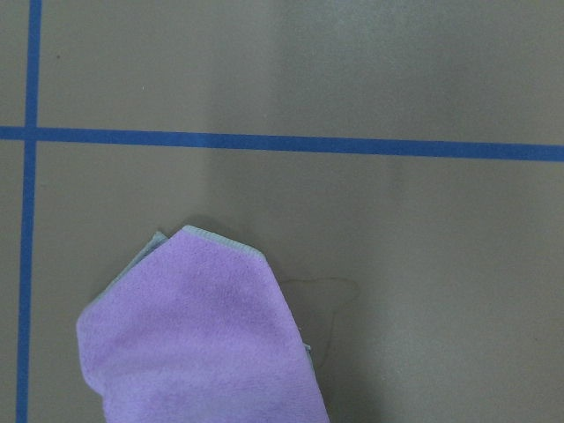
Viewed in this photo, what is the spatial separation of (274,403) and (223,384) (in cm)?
3.7

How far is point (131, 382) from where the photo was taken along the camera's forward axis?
21.7 cm

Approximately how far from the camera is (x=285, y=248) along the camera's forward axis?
28.1cm

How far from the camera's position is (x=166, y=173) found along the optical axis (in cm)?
29.3

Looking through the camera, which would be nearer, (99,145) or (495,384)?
(495,384)

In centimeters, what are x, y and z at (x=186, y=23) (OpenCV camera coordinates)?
(-6.8, -13.2, 28.8)

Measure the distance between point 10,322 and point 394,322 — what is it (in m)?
0.29

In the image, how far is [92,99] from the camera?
0.30 m

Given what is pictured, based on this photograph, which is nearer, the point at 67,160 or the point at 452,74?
the point at 452,74

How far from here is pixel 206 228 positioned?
289 millimetres

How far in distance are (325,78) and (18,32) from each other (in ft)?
0.78

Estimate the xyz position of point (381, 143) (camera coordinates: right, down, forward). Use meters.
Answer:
(0.065, -0.044, 0.270)

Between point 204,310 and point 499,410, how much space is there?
8.00 inches

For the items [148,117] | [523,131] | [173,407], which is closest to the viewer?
[173,407]

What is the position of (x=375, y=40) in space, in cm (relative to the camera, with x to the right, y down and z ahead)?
(6.1, -11.2, 26.9)

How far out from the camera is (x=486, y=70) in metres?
0.26

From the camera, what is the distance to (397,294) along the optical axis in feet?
0.89

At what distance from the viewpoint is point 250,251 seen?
0.893 feet

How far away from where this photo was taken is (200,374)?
0.743 feet

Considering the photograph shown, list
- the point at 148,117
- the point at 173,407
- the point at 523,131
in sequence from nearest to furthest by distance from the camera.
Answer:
the point at 173,407, the point at 523,131, the point at 148,117

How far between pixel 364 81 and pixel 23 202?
26.8cm

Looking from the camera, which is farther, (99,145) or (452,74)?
(99,145)

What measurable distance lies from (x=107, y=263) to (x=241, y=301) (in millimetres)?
110
